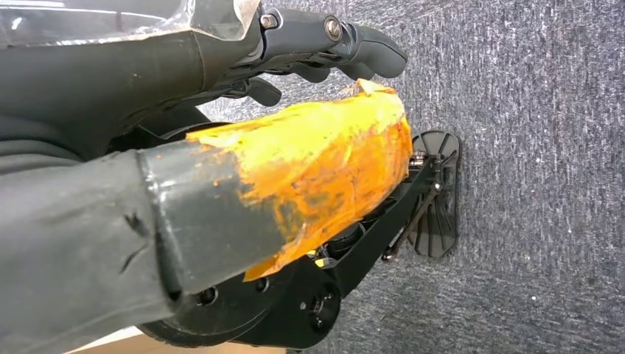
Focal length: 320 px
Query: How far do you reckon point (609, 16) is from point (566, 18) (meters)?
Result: 0.073 meters.
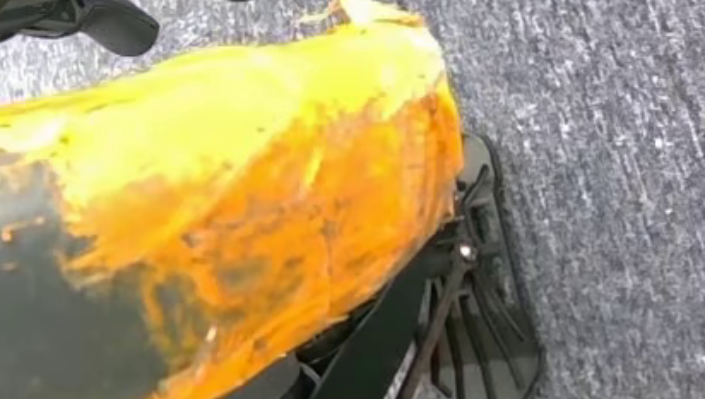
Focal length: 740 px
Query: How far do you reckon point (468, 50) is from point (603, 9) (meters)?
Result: 0.154 meters.
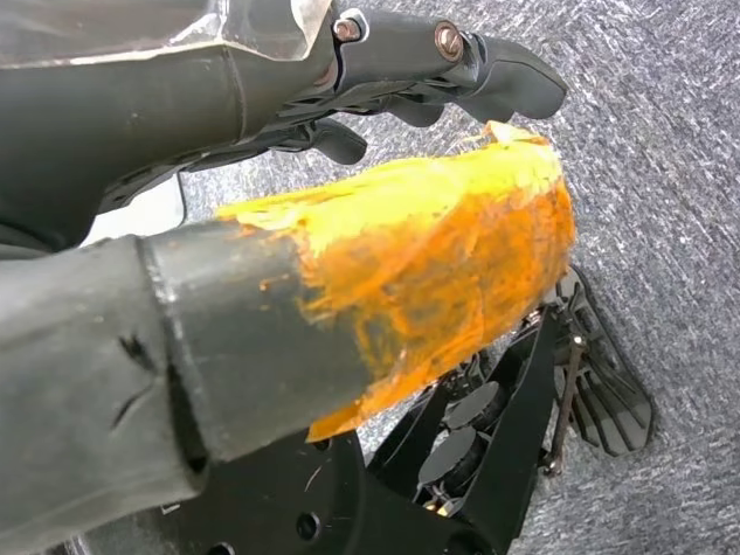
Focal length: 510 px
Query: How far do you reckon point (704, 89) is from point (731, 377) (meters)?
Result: 0.454 meters.
